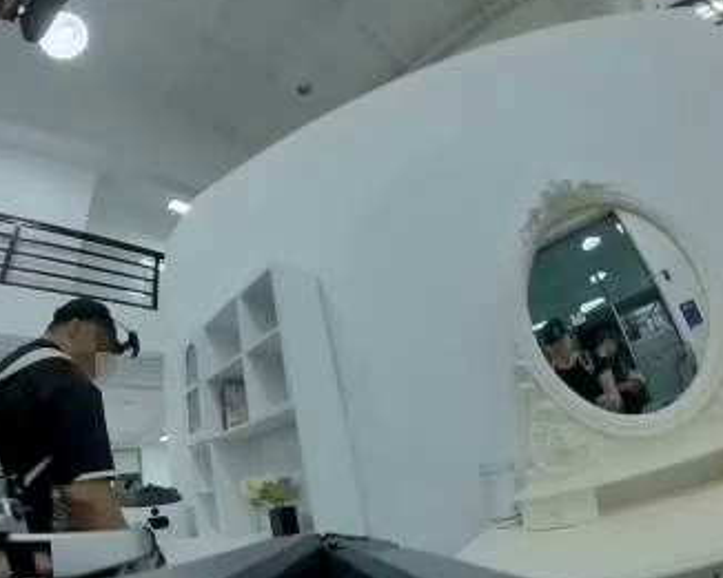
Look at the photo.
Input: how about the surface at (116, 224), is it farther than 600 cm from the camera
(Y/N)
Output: N
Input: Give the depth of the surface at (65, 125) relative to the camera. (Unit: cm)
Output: Depth: 343.7 cm.
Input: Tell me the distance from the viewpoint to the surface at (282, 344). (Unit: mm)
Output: About 1226 mm from the camera.
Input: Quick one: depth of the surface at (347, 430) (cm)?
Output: It's 122.8 cm away.
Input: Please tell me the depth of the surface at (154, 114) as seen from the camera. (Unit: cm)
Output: It's about 415.8 cm away.
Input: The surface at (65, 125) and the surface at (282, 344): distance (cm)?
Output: approx 494.0 cm
